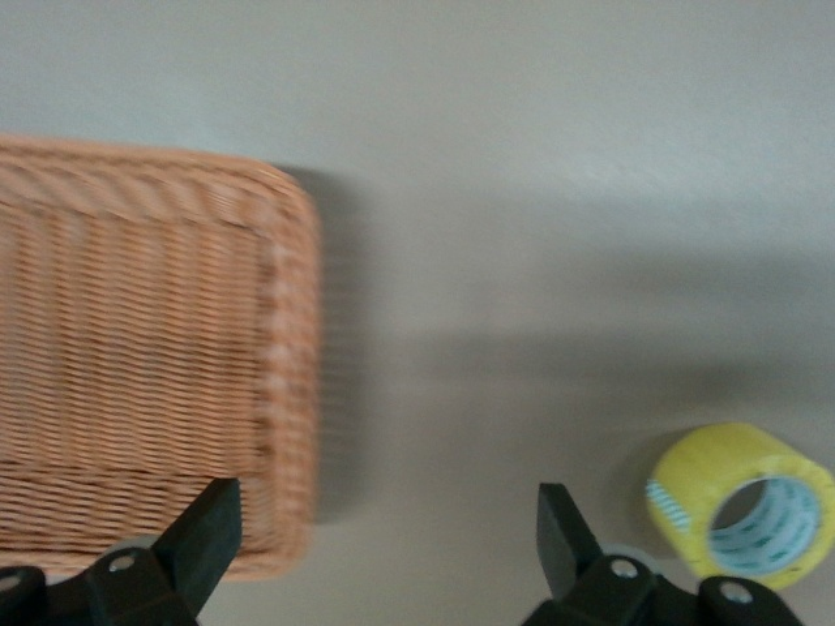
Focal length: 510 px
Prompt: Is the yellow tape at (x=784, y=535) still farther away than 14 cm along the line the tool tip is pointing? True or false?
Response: true

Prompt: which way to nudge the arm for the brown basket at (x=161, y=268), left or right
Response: left

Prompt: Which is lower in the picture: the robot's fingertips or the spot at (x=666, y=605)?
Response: the spot at (x=666, y=605)

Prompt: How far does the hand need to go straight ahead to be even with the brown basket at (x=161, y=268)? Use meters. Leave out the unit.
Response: 0.154

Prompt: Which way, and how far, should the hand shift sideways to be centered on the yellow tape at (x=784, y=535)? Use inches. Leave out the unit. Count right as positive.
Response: +10.8

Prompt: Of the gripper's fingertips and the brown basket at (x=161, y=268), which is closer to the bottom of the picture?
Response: the gripper's fingertips

